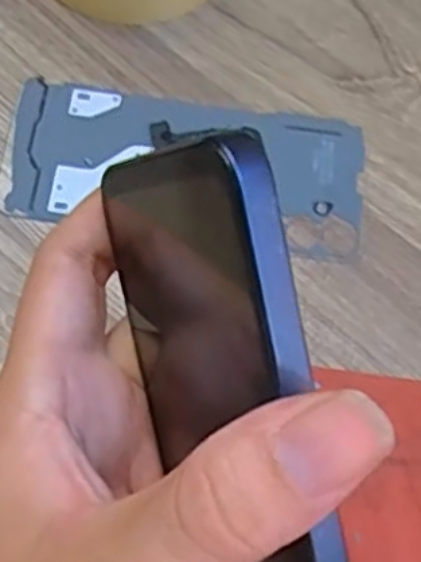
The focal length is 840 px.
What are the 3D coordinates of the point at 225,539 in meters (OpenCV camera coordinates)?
(0.003, 0.046, 0.147)

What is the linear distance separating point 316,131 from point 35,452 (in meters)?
0.237

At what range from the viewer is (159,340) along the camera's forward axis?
0.751 ft

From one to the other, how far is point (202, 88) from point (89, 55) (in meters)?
0.055

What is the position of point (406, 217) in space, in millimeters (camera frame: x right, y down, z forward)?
(84, -27, 369)

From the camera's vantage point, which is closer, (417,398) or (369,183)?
(417,398)

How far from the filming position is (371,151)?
0.381 meters

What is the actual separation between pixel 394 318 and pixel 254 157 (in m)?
0.206

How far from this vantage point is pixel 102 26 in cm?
39.9

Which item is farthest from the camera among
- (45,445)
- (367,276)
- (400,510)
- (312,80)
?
(312,80)

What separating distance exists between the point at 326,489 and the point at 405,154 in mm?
260

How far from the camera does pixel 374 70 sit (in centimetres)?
40.2

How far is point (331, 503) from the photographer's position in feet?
0.495

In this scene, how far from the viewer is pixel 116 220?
0.221m

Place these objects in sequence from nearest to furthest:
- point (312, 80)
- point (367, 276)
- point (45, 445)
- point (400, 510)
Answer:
1. point (45, 445)
2. point (400, 510)
3. point (367, 276)
4. point (312, 80)

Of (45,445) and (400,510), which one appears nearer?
(45,445)

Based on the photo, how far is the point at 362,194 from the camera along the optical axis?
0.371 meters

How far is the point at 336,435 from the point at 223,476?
2.1 centimetres

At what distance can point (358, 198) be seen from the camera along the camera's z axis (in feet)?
1.213

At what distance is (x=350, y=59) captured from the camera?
0.404m

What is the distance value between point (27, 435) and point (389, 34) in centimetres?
29.7

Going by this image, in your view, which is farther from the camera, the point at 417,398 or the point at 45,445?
the point at 417,398

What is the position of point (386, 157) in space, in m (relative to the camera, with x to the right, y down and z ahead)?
(0.078, -0.054, 0.381)
